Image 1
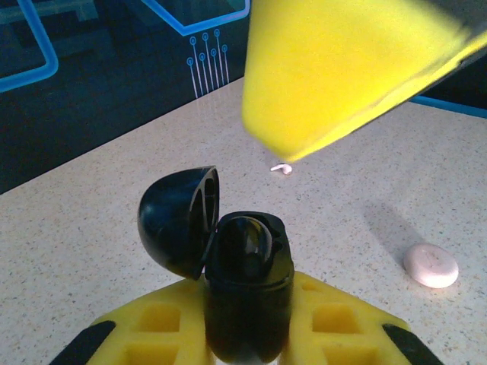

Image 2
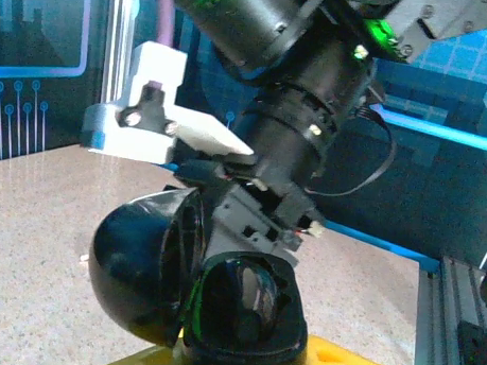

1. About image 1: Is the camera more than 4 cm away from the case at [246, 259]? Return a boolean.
True
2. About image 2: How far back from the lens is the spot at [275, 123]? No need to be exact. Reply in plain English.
The z-distance from the camera to the spot at [275, 123] is 23 cm.
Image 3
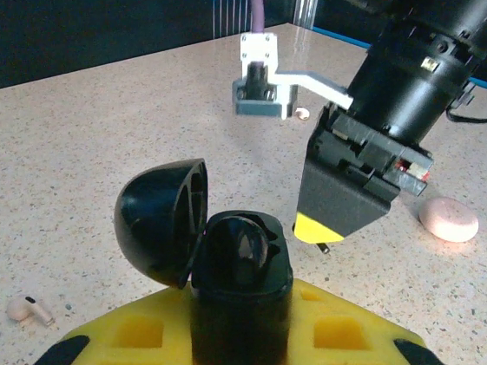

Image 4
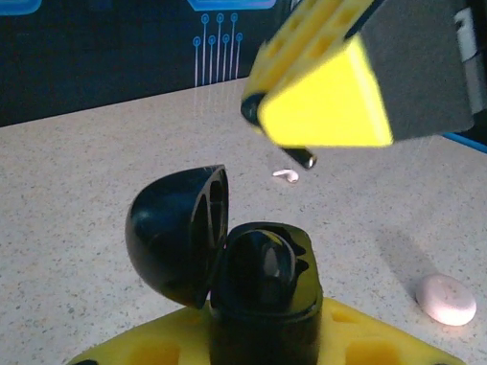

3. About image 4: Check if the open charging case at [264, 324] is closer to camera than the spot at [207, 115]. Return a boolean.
True
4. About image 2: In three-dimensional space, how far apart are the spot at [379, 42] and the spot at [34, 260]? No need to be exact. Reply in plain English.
Between the spot at [379, 42] and the spot at [34, 260], the distance is 43 cm.
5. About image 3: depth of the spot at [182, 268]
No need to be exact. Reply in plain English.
The distance between the lens and the spot at [182, 268] is 6 cm.
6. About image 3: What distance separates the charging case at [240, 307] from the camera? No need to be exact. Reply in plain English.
The charging case at [240, 307] is at a depth of 6 cm.
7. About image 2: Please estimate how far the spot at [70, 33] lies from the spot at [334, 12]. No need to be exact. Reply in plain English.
The actual distance between the spot at [70, 33] and the spot at [334, 12] is close to 67 cm.
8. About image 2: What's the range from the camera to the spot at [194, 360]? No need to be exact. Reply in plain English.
The range from the camera to the spot at [194, 360] is 6 cm.
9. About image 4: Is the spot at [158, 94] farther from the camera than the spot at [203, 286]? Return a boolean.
True
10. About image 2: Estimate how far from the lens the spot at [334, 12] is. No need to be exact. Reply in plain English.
Judging by eye, the spot at [334, 12] is 25 cm from the camera.
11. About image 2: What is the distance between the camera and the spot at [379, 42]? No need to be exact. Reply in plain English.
Relative to the camera, the spot at [379, 42] sits at a depth of 24 cm.
